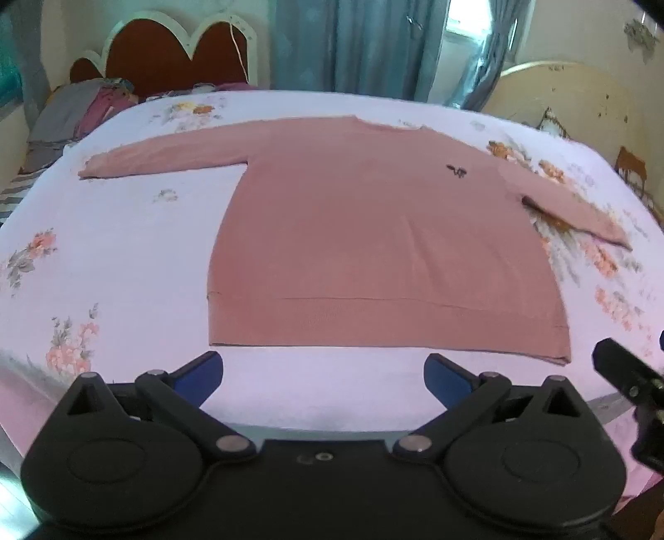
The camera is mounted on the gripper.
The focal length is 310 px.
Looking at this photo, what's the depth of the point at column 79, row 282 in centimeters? It's 31.8 centimetres away.
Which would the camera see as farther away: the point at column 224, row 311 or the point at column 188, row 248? The point at column 188, row 248 sits farther back.
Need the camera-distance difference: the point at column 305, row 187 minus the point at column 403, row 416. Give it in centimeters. The gap is 19.6 centimetres.
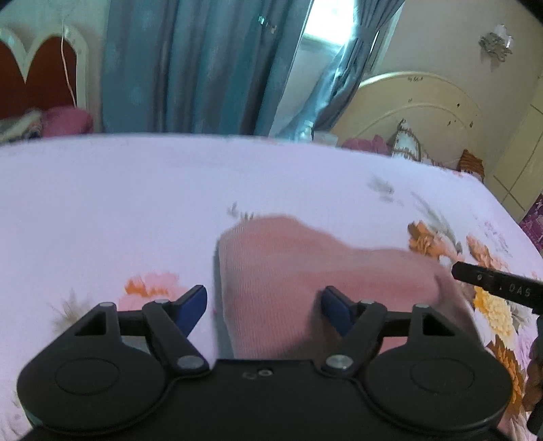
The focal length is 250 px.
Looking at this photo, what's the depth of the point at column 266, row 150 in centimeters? It's 37.5 centimetres away.
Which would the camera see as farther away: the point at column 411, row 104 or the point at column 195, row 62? The point at column 411, row 104 sits farther back.
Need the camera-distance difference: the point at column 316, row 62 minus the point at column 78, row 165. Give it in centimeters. The gap is 81.3 centimetres.
